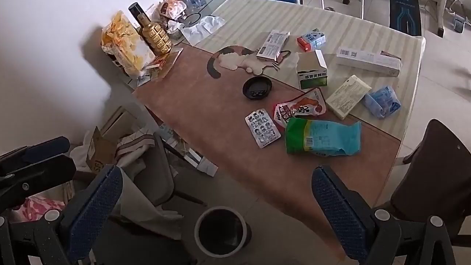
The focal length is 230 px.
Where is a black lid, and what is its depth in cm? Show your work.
Pixel: (256, 88)
Edge pixels: (247, 97), (267, 77)
Apparent size = sqrt((267 - 247)**2 + (97 - 77)**2) = 28 px
True size ~ 8.9 cm
Depth = focal length * true size / apparent size = 230 * 8.9 / 28 = 73.1 cm
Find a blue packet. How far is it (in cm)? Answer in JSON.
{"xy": [382, 103], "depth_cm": 47.2}
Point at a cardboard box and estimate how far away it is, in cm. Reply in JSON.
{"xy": [311, 66], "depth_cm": 55.8}
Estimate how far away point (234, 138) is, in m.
0.621
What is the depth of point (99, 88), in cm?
105.3
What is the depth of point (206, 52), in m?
0.886
